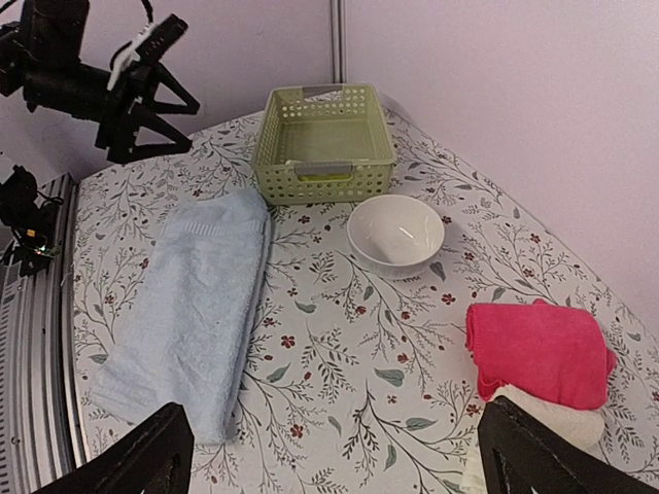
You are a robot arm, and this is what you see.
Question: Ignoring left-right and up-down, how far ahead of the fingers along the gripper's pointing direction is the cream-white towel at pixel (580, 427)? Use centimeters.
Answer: Along the tool axis, the cream-white towel at pixel (580, 427) sits beyond the tool tip by 9 cm.

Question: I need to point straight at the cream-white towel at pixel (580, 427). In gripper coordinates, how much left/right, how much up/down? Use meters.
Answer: The in-plane displacement from the gripper axis to the cream-white towel at pixel (580, 427) amounts to 0.24 m right and 0.18 m down.

